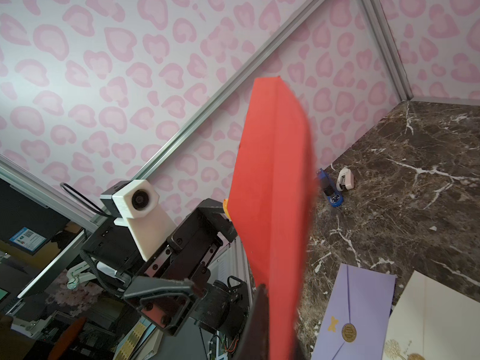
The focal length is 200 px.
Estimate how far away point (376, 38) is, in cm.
59.3
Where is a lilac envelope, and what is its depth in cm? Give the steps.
Position in the image: (362, 293)
Edge pixels: (326, 311), (387, 325)
Span in pixels = sqrt((387 - 326)**2 + (325 - 311)**2) = 63 px
Actual span ~ 10.6 cm
Depth = focal length * actual span / span in pixels = 200 * 10.6 / 63 = 33.7 cm
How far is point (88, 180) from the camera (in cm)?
62.0
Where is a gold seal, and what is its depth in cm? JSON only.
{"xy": [348, 331], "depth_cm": 35.0}
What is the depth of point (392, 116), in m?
0.640
